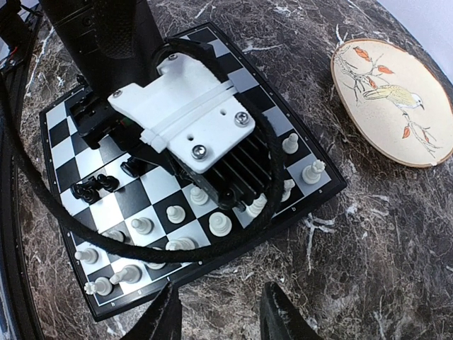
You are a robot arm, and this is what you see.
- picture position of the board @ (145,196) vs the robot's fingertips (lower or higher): Higher.
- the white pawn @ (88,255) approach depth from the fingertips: 8.1 centimetres.
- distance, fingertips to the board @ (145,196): 14.9 centimetres.
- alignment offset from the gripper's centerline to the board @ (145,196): Left 7.1 centimetres and down 3.1 centimetres.
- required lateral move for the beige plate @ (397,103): Right.
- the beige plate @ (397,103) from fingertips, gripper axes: Right 22.8 centimetres, up 5.9 centimetres and forward 19.9 centimetres.
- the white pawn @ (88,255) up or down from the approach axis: Down.
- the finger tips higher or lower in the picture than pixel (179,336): Higher.
